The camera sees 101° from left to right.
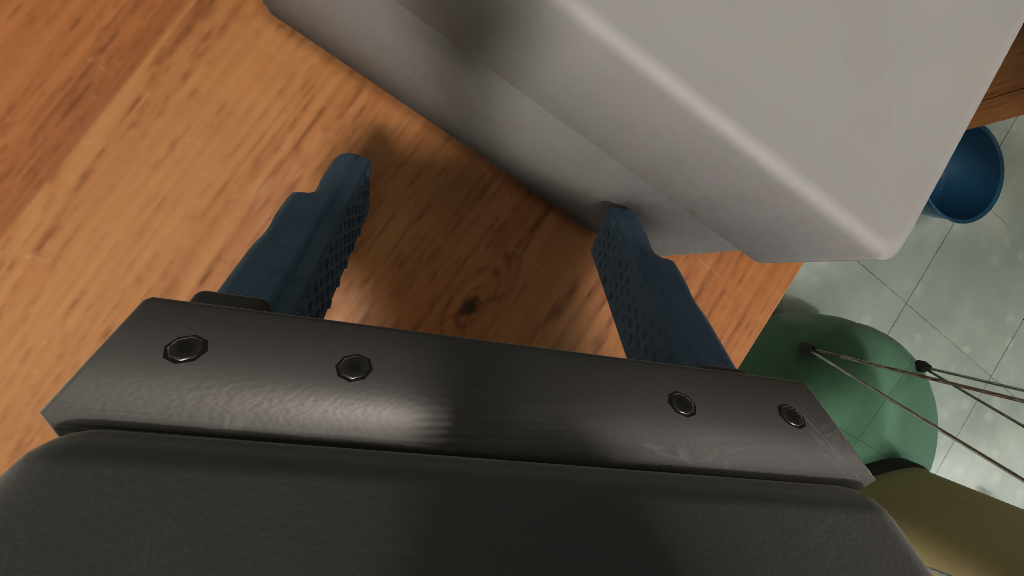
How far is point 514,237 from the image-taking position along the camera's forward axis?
19.7cm

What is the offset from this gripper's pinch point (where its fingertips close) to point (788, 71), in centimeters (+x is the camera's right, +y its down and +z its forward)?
(6.3, -1.5, -6.5)

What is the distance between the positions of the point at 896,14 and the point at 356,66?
172mm

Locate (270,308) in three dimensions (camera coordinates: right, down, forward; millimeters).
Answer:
(-44, 4, 77)

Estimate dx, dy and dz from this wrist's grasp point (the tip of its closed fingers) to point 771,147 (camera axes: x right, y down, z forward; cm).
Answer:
(5.9, 0.0, -6.6)

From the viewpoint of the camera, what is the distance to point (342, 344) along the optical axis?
2.40 inches

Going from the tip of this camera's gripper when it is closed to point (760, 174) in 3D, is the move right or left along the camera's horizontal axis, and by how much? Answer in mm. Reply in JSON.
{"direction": "right", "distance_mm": 58}

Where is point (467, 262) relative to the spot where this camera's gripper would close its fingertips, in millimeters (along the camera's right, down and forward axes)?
(-13, 17, 44)

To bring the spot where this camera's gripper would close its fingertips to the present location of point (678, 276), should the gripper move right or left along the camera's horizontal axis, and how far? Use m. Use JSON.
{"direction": "right", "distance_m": 0.056}

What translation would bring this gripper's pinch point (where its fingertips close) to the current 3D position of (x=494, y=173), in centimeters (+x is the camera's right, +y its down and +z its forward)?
(0.0, -2.4, 4.4)

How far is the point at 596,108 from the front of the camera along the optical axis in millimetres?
98

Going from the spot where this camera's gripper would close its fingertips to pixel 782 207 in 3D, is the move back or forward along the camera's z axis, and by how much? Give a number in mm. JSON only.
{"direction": "back", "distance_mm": 57}

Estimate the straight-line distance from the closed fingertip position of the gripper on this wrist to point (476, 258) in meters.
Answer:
0.047

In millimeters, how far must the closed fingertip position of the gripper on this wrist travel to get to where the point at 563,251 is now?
62

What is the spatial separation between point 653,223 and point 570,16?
0.294 ft

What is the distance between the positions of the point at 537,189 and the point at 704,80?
11.2 cm

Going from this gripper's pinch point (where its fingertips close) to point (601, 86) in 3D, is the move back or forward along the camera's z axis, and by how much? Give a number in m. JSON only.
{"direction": "back", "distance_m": 0.060}

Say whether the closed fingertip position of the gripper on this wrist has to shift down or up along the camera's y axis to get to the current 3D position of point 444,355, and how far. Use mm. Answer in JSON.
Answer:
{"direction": "down", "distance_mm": 38}

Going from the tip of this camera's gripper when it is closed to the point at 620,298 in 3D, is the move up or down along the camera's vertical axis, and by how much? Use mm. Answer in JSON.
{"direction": "down", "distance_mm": 31}

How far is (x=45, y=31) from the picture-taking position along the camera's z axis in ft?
0.528
